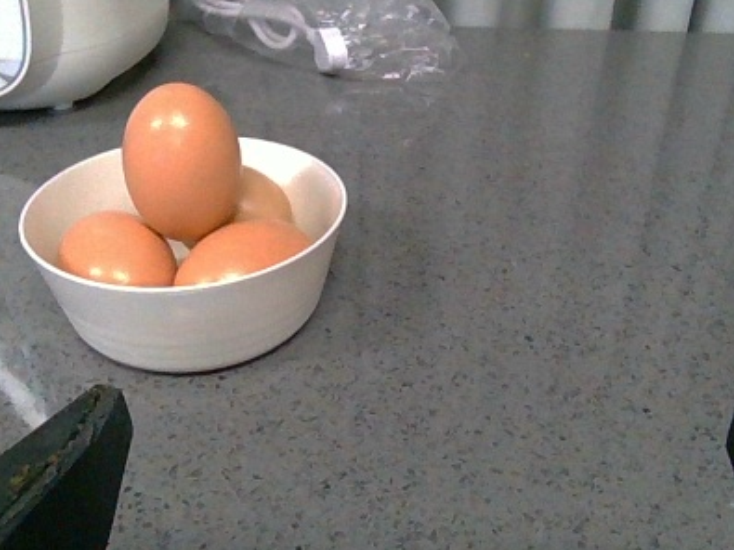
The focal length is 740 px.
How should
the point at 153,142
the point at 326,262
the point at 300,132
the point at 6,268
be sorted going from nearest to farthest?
the point at 153,142 < the point at 326,262 < the point at 6,268 < the point at 300,132

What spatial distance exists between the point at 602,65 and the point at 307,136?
0.270 metres

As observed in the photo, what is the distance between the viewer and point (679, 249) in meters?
0.344

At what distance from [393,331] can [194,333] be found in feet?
0.267

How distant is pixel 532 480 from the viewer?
0.229 m

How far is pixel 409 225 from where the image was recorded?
0.358 meters

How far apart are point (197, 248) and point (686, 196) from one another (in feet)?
0.866

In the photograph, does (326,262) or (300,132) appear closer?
(326,262)

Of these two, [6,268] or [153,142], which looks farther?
[6,268]

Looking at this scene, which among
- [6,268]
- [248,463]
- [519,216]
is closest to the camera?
[248,463]

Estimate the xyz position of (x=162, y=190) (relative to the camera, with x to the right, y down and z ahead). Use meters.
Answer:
(-0.073, -0.030, 0.262)

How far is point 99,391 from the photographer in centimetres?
9.4

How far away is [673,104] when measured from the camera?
0.508 m

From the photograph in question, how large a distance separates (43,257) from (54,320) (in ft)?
0.132

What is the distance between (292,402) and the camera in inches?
10.05

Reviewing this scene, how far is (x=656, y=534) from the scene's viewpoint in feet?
0.701

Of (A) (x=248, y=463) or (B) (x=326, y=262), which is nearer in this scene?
(A) (x=248, y=463)

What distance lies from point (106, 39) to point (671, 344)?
369 mm

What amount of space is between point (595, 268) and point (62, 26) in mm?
327

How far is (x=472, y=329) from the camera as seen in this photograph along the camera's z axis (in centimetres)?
29.1

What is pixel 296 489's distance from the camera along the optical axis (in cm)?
22.4

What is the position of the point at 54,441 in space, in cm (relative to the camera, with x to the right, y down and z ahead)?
(-3.5, 1.9, 8.4)

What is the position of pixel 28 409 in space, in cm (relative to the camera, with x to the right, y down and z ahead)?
(-11.4, 4.5, 24.9)
